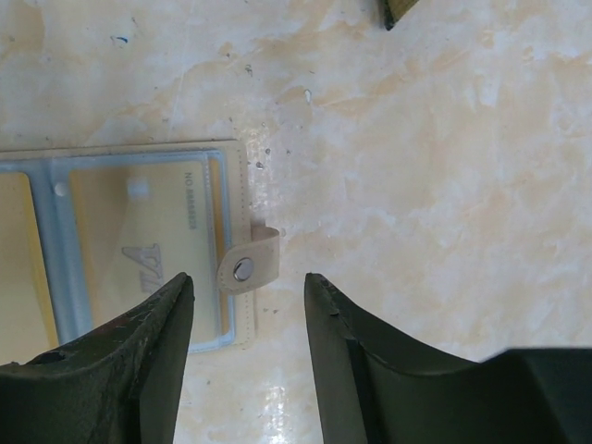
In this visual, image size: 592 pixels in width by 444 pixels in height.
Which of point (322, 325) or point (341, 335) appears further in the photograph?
point (322, 325)

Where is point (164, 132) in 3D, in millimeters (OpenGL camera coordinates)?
(-57, 39, -169)

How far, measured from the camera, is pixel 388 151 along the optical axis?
0.690 feet

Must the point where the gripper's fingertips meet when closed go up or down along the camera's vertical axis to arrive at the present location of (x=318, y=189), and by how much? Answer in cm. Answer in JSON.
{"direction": "up", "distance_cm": 3.8}

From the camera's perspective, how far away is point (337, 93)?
0.634ft

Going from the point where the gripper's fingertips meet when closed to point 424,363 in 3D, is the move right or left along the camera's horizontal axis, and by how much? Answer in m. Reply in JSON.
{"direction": "right", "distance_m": 0.038}

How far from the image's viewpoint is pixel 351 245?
0.21 m

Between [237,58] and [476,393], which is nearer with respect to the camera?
[476,393]

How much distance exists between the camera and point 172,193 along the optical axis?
175 mm

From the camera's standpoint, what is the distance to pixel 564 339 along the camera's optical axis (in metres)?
0.29

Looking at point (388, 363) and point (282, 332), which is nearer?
point (388, 363)

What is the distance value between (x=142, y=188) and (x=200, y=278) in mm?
51

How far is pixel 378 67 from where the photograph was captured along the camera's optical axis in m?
0.20

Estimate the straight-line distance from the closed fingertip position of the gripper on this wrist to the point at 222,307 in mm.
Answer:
57

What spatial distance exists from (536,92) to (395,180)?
0.327 ft

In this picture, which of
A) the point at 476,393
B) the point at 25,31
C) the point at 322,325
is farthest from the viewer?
the point at 25,31

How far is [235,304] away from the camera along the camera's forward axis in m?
0.20

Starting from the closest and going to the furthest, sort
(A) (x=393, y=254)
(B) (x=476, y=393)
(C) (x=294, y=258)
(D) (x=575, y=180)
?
(B) (x=476, y=393) → (C) (x=294, y=258) → (A) (x=393, y=254) → (D) (x=575, y=180)

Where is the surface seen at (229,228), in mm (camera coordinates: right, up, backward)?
(-32, -3, -190)

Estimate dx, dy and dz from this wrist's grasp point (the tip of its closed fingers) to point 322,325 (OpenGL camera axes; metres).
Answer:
(0.024, -0.007, 0.038)

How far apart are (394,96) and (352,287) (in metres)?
0.10

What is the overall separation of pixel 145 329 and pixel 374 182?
0.15 m

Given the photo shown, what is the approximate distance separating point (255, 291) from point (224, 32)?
0.398 feet

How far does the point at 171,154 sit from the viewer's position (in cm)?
17.1

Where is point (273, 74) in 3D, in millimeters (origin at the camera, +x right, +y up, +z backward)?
(-11, 67, -180)

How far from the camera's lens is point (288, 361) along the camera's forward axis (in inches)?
8.58

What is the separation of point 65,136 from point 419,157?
171 millimetres
